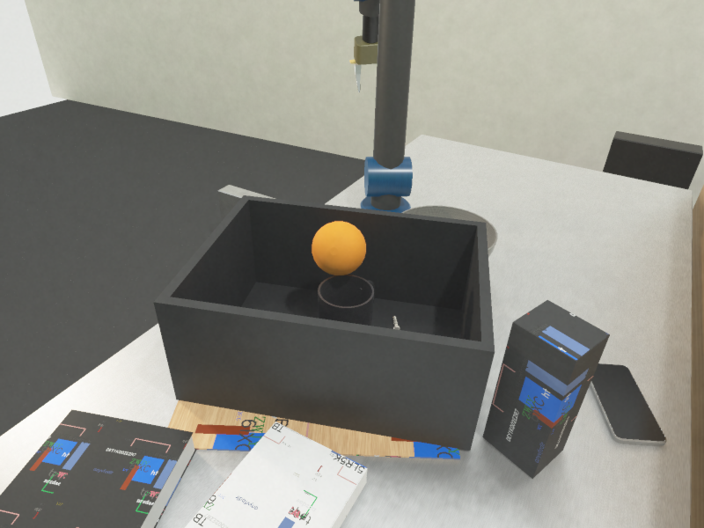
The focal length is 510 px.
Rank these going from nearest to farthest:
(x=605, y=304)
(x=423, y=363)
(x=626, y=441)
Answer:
(x=423, y=363) → (x=626, y=441) → (x=605, y=304)

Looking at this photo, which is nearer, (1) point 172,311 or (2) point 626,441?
(1) point 172,311

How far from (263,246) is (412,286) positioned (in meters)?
0.267

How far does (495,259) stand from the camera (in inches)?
40.76

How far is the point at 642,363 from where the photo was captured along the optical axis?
79.5cm

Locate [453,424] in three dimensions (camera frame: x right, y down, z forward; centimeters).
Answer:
(12.5, 19.8, 62.8)

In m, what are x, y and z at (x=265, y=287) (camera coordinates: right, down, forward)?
(-0.157, 0.042, 0.923)

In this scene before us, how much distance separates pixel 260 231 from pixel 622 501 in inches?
25.26

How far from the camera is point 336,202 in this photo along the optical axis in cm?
122.6

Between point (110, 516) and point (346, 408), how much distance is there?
0.927 ft

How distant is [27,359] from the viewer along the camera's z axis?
2.017 meters

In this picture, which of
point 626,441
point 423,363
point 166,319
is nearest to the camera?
point 423,363

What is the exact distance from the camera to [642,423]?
686mm

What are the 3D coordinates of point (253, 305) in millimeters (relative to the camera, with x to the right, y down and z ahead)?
(-169, 72, 877)

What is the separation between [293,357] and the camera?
24.29 inches

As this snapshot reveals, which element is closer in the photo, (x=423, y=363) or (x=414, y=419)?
(x=423, y=363)

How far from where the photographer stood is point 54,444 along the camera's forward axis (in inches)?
23.71

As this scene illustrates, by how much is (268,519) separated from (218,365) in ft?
0.648

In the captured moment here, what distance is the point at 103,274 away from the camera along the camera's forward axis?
251.6 cm

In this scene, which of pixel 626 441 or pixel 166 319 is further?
pixel 626 441

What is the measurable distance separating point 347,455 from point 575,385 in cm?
28.5

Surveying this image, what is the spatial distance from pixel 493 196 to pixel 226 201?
1.461 m

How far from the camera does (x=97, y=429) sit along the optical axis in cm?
62.2
